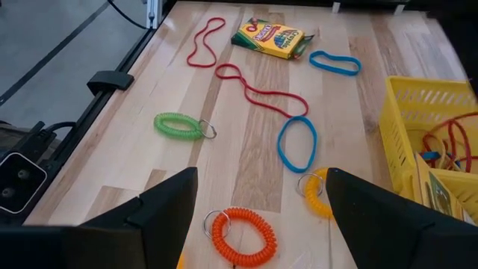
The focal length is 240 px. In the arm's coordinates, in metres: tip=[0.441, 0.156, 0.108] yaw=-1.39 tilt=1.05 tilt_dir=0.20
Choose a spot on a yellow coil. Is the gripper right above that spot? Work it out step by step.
Yellow coil: at (321, 208)
Where the gripper would land: (258, 249)
Error right in the image: about 0.058 m
Error up in the image: about 0.032 m
Image right, in the arm's axes = (cos(yaw), sin(yaw)) = (cos(-1.39), sin(-1.39)) = (0.180, -0.984)
Image up, in the arm's axes = (-sin(yaw), cos(yaw)) = (0.984, 0.180)
Move = error right * image right + error up * image up = 0.058 * (0.180, -0.984) + 0.032 * (0.984, 0.180) = (0.042, -0.051) m
Target = tip + move = (0.441, 0.156) + (0.042, -0.051) = (0.483, 0.105) m
Length of the move = sqrt(0.042^2 + (-0.051)^2) = 0.066 m
Lined up (within 0.02 m)? 0.066 >= 0.02, so no
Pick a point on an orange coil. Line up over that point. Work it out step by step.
Orange coil: at (243, 258)
Where the gripper would land: (258, 249)
Error right in the image: about -0.012 m
Error up in the image: about -0.007 m
Image right, in the arm's axes = (cos(yaw), sin(yaw)) = (cos(-1.39), sin(-1.39)) = (0.180, -0.984)
Image up, in the arm's axes = (-sin(yaw), cos(yaw)) = (0.984, 0.180)
Move = error right * image right + error up * image up = -0.012 * (0.180, -0.984) + (-0.007) * (0.984, 0.180) = (-0.009, 0.011) m
Target = tip + move = (0.441, 0.156) + (-0.009, 0.011) = (0.432, 0.167) m
Length of the move = sqrt((-0.009)^2 + 0.011^2) = 0.014 m
Already lined up (within 0.02 m)? 0.014 < 0.02, so yes
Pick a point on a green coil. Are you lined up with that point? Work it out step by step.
Green coil: at (188, 134)
Where the gripper would land: (258, 249)
Error right in the image: about -0.072 m
Error up in the image: about 0.119 m
Image right, in the arm's axes = (cos(yaw), sin(yaw)) = (cos(-1.39), sin(-1.39)) = (0.180, -0.984)
Image up, in the arm's axes = (-sin(yaw), cos(yaw)) = (0.984, 0.180)
Move = error right * image right + error up * image up = -0.072 * (0.180, -0.984) + 0.119 * (0.984, 0.180) = (0.104, 0.092) m
Target = tip + move = (0.441, 0.156) + (0.104, 0.092) = (0.545, 0.248) m
Length of the move = sqrt(0.104^2 + 0.092^2) = 0.139 m
Lined up (within 0.02 m)? 0.139 >= 0.02, so no
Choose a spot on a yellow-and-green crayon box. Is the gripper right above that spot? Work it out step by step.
Yellow-and-green crayon box: at (279, 40)
Where the gripper would land: (258, 249)
Error right in the image: about 0.046 m
Error up in the image: about 0.287 m
Image right, in the arm's axes = (cos(yaw), sin(yaw)) = (cos(-1.39), sin(-1.39)) = (0.180, -0.984)
Image up, in the arm's axes = (-sin(yaw), cos(yaw)) = (0.984, 0.180)
Move = error right * image right + error up * image up = 0.046 * (0.180, -0.984) + 0.287 * (0.984, 0.180) = (0.291, 0.006) m
Target = tip + move = (0.441, 0.156) + (0.291, 0.006) = (0.732, 0.162) m
Length of the move = sqrt(0.291^2 + 0.006^2) = 0.291 m
Lined up (within 0.02 m)? 0.291 >= 0.02, so no
